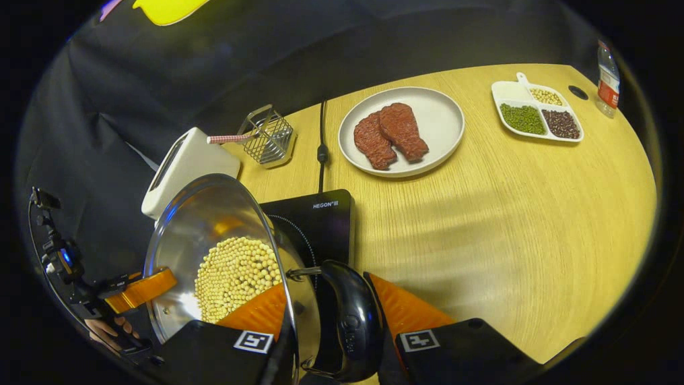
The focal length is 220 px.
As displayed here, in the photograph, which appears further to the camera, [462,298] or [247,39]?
[247,39]

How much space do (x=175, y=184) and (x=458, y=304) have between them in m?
0.48

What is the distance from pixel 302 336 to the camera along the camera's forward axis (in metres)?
0.08

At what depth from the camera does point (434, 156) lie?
11.08 inches

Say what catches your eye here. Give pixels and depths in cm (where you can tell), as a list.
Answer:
- wooden table (509, 222): 19.2 cm
- bottle (607, 78)
- pot (199, 222): 20.9 cm
- cooktop (323, 222): 24.2 cm

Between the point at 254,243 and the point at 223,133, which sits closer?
the point at 254,243

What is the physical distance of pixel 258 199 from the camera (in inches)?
15.54

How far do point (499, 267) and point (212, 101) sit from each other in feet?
2.32

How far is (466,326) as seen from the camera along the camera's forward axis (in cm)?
6.0

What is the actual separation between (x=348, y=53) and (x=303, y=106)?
0.646 feet

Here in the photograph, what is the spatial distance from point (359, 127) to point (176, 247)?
345mm

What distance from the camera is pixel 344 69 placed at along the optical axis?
0.42m

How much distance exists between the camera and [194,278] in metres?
0.21

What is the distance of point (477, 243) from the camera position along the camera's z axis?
20.2 cm

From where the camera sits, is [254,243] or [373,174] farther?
[373,174]

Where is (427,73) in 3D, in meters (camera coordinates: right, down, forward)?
(0.201, -0.312, 0.402)

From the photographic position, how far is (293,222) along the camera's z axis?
0.856ft

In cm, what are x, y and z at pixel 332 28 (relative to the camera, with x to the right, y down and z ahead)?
(-1.7, -38.6, 32.6)
